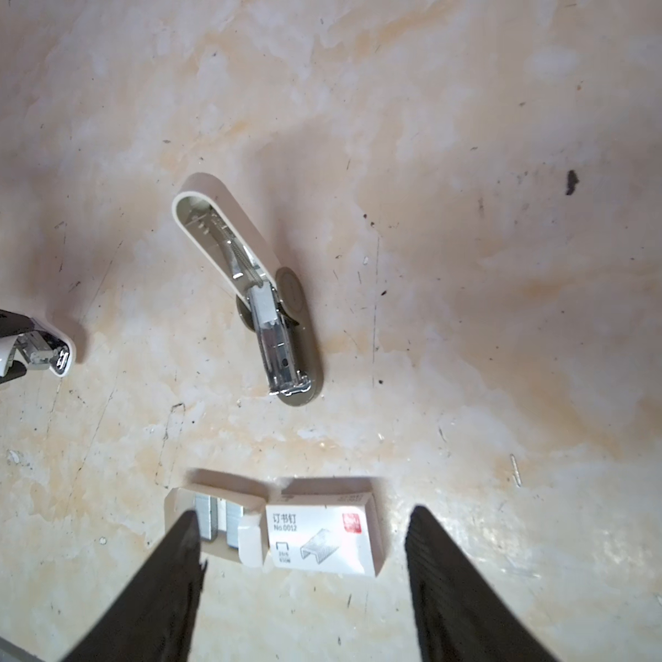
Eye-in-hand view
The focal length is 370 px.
Q: Cropping steadily from the left border, which object starts losing pixels first: the silver-grey metal staples at pixel column 214, row 511 or the printed white box sleeve at pixel column 323, row 538?
A: The silver-grey metal staples.
Q: Which direction, right or left as seen by the camera, moves the silver-grey metal staples at pixel column 214, row 511 horizontally farther from the printed white box sleeve at pixel column 323, row 538?
A: Left.
Q: Would the horizontal pixel coordinate of the centre be larger than that of the small white cardboard tray at pixel column 176, row 498?
A: Yes.
